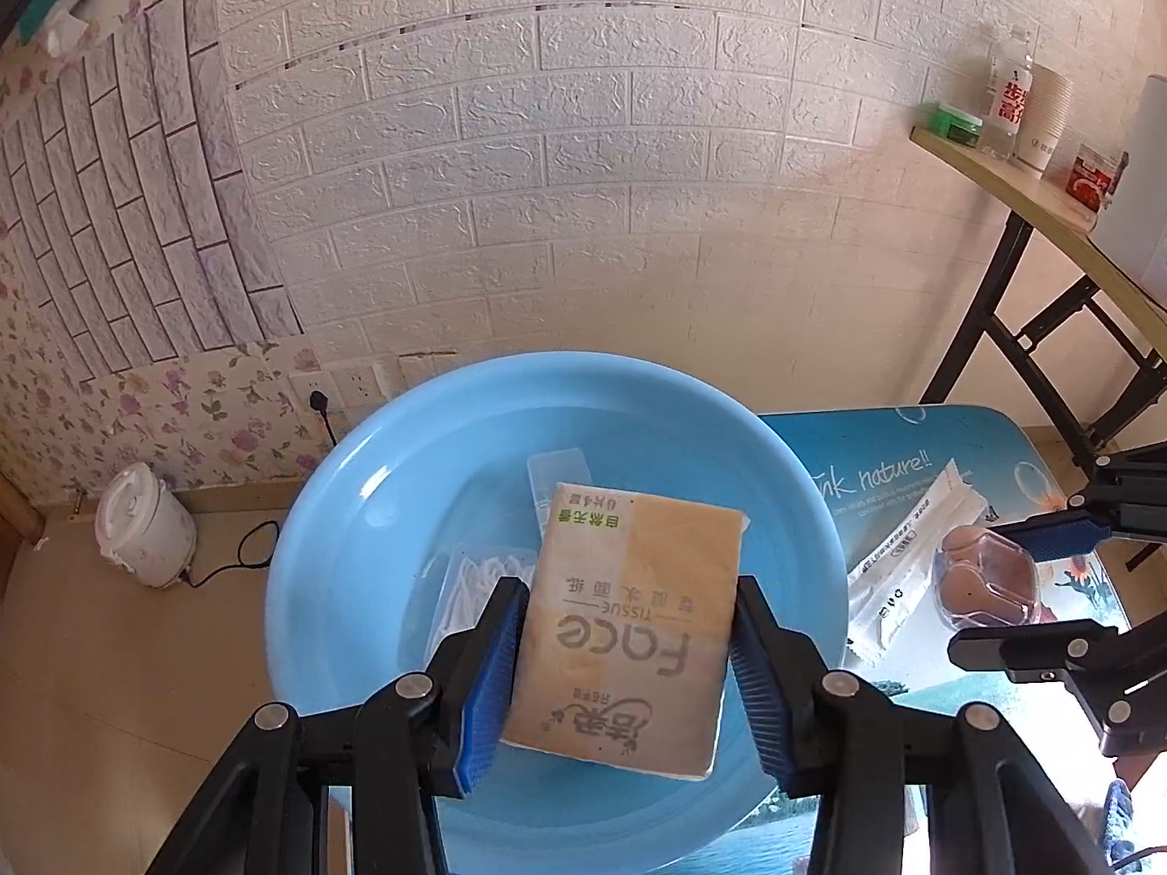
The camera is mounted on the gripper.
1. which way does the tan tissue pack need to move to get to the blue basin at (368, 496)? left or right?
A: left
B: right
A
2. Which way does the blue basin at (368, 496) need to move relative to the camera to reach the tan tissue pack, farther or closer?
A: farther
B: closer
B
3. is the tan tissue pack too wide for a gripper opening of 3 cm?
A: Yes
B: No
A
